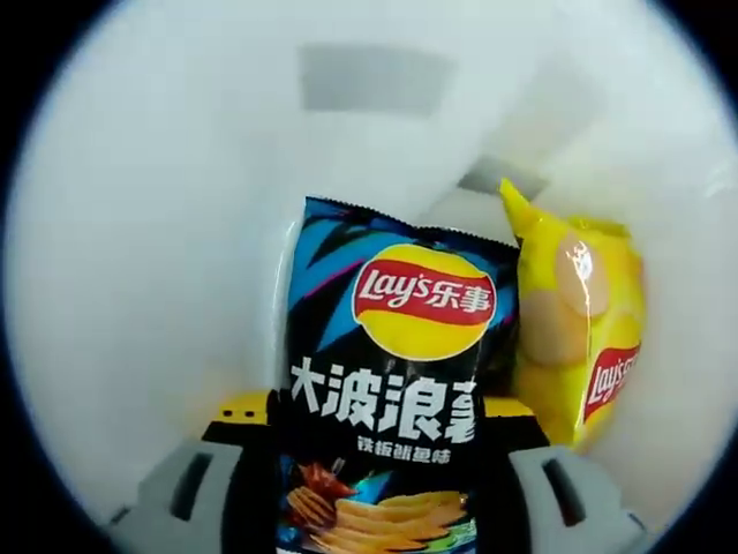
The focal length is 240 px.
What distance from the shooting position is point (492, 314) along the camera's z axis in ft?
0.266

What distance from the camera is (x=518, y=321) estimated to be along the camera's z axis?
0.278ft

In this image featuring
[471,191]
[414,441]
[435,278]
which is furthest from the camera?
[471,191]

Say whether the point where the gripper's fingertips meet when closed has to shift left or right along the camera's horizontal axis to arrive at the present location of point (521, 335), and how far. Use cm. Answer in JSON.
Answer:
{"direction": "right", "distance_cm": 4.5}

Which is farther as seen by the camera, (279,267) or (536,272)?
(279,267)

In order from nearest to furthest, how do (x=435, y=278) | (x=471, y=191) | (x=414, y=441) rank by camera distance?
(x=414, y=441), (x=435, y=278), (x=471, y=191)

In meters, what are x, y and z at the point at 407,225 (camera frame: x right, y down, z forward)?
(0.013, -0.025, 0.115)

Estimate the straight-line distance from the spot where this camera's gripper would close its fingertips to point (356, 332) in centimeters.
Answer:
5.9

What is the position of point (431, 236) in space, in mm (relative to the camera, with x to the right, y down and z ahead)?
(24, -19, 110)

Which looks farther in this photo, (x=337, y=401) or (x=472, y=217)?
(x=472, y=217)

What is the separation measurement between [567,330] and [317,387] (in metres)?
0.096

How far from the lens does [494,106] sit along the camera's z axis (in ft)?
0.216

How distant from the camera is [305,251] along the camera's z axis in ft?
0.363

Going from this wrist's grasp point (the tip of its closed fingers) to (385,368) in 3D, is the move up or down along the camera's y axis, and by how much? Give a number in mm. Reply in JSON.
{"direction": "up", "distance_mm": 25}

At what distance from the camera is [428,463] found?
6.1cm

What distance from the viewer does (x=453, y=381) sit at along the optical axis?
0.070 meters

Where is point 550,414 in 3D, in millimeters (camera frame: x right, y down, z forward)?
(69, 56, 69)

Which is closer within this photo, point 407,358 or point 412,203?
point 407,358

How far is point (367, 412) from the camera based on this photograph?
7.2 cm

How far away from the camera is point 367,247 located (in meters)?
0.101

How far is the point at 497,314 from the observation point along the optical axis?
0.081 m

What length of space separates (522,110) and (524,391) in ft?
0.366

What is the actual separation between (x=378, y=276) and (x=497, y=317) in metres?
0.047

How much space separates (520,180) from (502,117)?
0.039 meters

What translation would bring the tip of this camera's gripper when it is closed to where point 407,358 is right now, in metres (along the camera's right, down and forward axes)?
(-0.003, -0.029, -0.052)

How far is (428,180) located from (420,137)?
27mm

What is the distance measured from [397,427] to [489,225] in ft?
0.320
